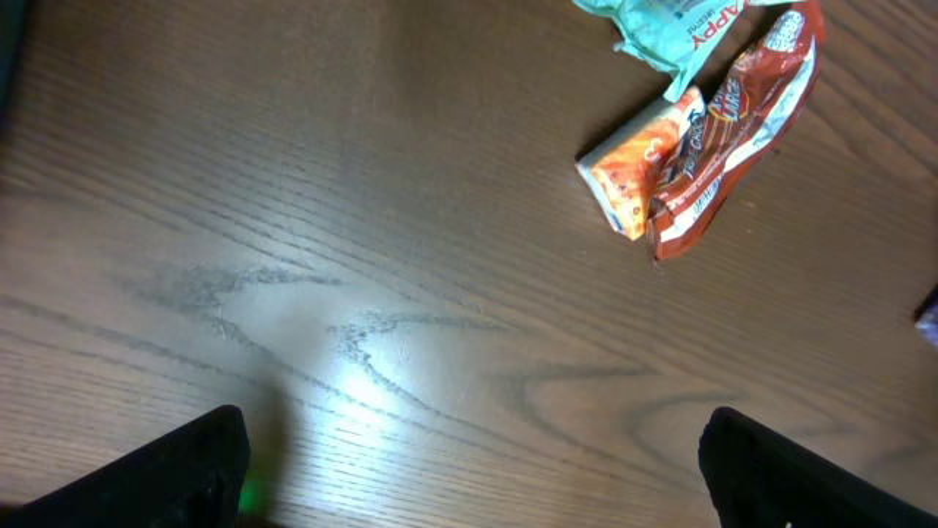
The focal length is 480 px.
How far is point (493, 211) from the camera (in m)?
0.282
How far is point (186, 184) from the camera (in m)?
0.252
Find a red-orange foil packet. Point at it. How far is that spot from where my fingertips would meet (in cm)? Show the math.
Where the fingertips would meet: pixel (467, 433), depth ~ 9.5 cm
Red-orange foil packet: pixel (756, 103), depth ~ 25.2 cm
Forward = object depth - fingertip depth = 25.2 - 9.5 = 15.7 cm
Right of the fingertips ~ 15.3 cm
Down from the fingertips ~ -12.0 cm
Total distance = sqrt(forward**2 + right**2 + down**2) = sqrt(15.7**2 + 15.3**2 + (-12.0)**2) = 25.0 cm
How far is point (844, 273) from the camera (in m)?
0.335
